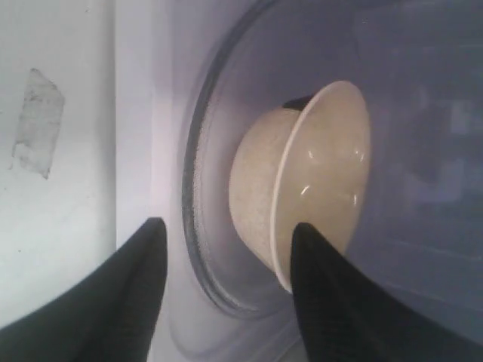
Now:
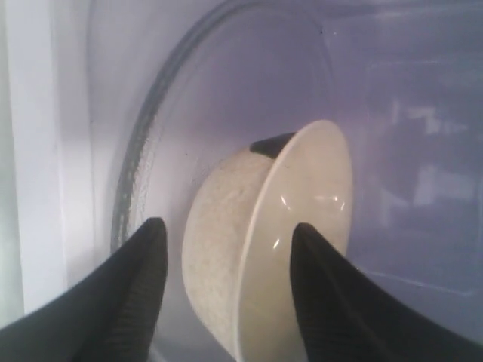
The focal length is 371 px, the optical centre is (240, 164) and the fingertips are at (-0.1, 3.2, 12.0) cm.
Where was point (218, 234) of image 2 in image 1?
[258, 170]
